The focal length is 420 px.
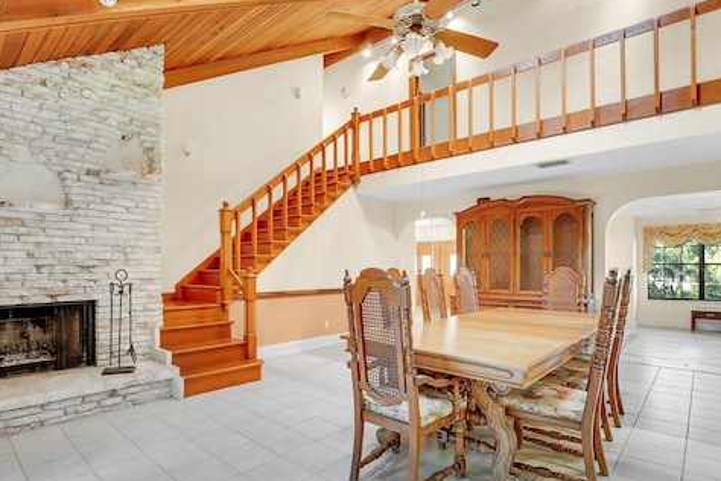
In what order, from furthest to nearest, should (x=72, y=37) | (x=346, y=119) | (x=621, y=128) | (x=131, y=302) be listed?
(x=346, y=119)
(x=621, y=128)
(x=131, y=302)
(x=72, y=37)

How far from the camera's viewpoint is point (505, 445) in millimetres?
2303

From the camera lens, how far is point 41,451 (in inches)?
98.9

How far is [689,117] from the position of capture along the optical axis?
14.4 ft

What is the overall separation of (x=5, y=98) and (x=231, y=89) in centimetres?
305

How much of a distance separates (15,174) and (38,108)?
60 centimetres

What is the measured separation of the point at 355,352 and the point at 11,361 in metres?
3.14

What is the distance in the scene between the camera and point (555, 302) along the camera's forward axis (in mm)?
4610

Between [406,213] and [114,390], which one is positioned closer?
[114,390]

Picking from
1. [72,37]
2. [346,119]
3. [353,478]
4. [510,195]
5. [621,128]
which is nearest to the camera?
[353,478]

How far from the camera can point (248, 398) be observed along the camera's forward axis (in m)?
3.73

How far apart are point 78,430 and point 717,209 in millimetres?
10572

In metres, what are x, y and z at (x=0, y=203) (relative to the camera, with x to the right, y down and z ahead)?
(-2.92, -0.30, 3.13)

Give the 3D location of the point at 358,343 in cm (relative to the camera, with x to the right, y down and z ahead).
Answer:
(-2, 57, 230)

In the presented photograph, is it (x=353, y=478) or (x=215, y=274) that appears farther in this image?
(x=215, y=274)

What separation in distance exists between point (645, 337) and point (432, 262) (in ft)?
17.9

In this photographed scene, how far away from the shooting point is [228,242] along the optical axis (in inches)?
190

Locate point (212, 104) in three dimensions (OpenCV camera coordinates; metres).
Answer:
(-2.04, -1.84, 5.66)

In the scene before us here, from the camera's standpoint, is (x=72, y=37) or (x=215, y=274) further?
(x=215, y=274)

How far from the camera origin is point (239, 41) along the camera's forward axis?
4999mm

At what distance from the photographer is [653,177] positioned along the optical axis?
5755 mm

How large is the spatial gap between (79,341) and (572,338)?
13.2ft

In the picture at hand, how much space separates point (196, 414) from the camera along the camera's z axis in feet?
10.7
